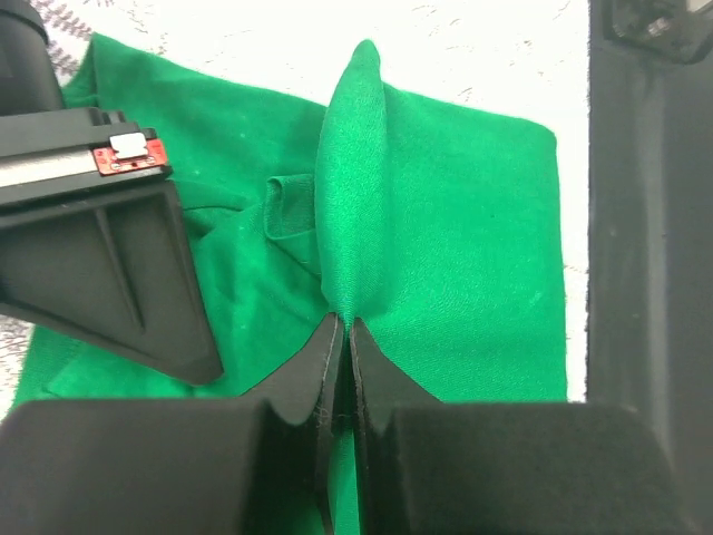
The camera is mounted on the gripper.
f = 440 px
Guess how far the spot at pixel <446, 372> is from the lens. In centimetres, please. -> 19.1 centimetres.
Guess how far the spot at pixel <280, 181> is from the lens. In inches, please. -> 7.8 inches.
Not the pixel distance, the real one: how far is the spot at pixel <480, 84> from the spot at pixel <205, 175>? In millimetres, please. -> 175 millimetres.
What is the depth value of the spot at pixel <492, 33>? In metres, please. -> 0.274 metres.
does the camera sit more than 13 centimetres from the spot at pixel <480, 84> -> Yes.
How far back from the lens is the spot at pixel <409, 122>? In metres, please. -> 0.203 metres.
